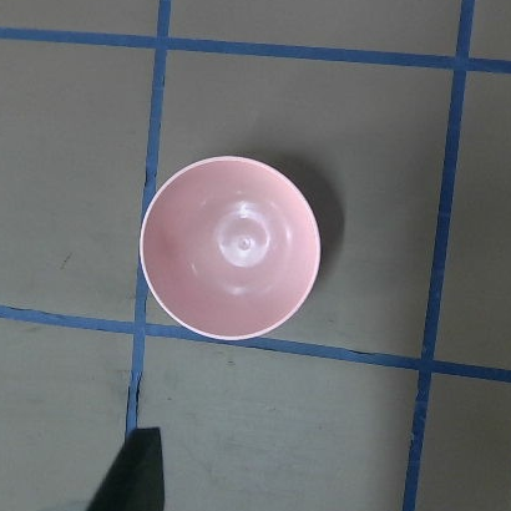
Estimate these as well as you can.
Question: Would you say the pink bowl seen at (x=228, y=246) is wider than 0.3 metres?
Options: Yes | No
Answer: No

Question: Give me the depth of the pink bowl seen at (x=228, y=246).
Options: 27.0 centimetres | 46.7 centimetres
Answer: 46.7 centimetres

